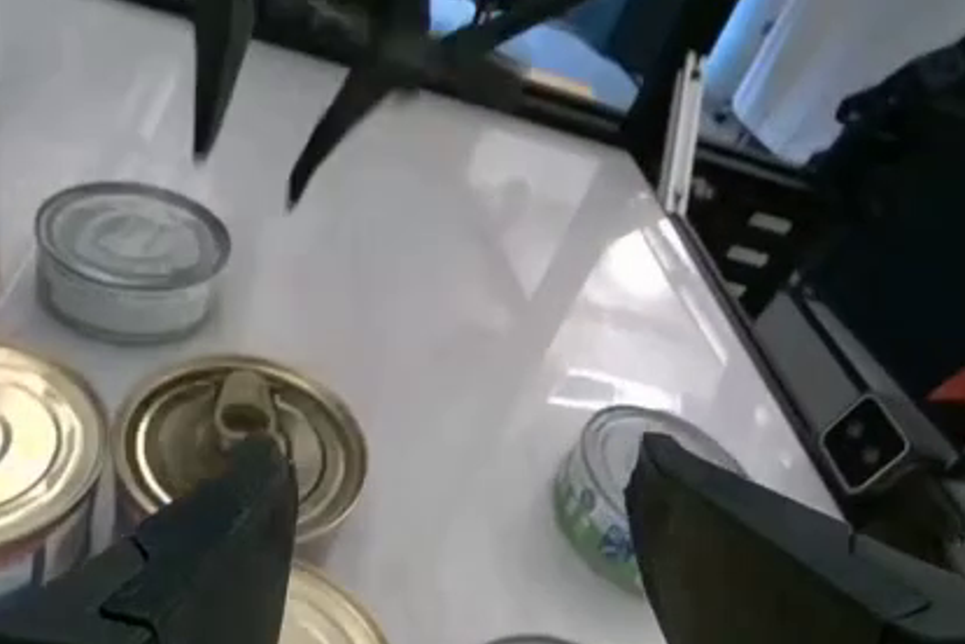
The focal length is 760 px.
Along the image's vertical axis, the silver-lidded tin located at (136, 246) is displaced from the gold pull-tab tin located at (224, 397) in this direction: up.
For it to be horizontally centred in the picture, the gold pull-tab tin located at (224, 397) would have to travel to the right.
